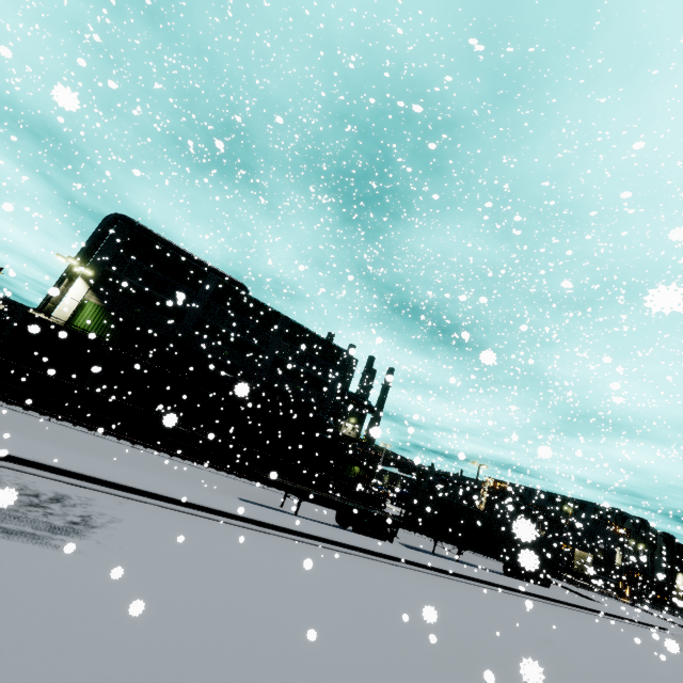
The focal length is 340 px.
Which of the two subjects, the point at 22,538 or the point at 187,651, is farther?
the point at 22,538

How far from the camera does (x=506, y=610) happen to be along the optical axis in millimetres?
14703

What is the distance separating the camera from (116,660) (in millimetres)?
4156

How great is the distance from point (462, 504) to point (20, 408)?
27.6m

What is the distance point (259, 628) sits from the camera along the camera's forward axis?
6.09 meters

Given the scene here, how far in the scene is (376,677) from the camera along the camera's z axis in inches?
233

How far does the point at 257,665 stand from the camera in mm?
5047

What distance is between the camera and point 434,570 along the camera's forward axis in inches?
669

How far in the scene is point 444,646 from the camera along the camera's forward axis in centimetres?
839

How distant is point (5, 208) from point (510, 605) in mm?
23118

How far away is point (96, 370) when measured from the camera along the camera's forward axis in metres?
9.76

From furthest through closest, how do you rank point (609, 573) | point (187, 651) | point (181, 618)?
1. point (609, 573)
2. point (181, 618)
3. point (187, 651)

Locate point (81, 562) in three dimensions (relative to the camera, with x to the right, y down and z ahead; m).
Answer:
(-4.57, 3.90, 6.01)

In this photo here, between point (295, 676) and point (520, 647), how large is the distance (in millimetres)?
9324

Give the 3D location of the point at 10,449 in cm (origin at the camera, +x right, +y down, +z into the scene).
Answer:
(-970, 317, 999)

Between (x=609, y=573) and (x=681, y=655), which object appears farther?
(x=609, y=573)

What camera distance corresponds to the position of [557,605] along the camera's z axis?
69.7 ft

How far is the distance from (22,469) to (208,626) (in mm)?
7739

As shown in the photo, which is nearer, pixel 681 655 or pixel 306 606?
pixel 306 606

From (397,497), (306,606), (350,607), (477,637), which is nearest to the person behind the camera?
(306,606)

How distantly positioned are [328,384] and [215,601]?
1220 inches

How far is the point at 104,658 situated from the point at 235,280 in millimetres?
32529

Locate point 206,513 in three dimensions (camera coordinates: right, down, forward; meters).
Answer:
(-4.67, 5.97, 11.82)
